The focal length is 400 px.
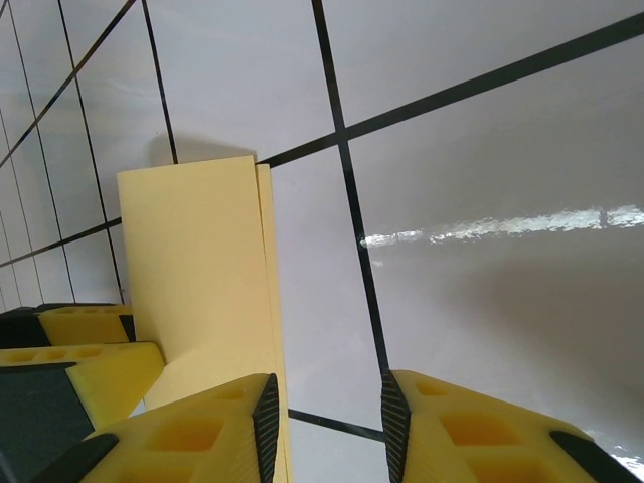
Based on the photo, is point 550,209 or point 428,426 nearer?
point 428,426

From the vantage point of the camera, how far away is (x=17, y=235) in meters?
0.421

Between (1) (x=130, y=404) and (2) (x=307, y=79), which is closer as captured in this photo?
(2) (x=307, y=79)

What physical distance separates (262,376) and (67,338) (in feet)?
0.577

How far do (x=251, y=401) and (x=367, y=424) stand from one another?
0.076 m

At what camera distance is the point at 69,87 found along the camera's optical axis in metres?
0.263

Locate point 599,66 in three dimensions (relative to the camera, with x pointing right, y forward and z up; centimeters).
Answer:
(5.7, 8.0, 3.7)

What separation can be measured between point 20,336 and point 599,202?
0.826ft

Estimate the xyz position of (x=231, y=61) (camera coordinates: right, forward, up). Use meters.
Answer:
(-0.035, 0.153, 0.071)

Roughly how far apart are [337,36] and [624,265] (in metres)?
0.097

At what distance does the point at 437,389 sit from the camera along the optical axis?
0.078 metres

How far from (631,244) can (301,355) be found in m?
0.111

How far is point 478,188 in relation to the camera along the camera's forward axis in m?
0.100

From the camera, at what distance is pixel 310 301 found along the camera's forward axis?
0.478ft

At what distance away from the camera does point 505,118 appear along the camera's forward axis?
93 millimetres

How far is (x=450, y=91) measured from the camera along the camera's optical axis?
101 millimetres

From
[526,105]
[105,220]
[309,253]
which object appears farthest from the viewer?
[105,220]

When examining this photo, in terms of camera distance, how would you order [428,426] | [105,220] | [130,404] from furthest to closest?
[105,220] > [130,404] > [428,426]

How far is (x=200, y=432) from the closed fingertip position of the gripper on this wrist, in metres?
0.033

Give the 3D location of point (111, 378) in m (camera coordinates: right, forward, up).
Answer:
(-0.087, 0.162, -0.055)

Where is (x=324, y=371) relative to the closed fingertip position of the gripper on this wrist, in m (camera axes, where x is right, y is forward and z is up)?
(-0.001, 0.054, -0.012)

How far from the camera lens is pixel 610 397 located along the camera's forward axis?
0.088m

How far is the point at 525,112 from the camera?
0.090 meters

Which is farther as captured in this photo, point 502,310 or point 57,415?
point 57,415

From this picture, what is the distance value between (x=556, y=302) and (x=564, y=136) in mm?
38

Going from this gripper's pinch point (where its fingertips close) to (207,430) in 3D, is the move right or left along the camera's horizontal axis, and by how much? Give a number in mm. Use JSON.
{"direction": "left", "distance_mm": 22}

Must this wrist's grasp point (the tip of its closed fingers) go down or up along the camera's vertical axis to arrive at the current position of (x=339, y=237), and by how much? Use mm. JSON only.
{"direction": "up", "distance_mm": 37}
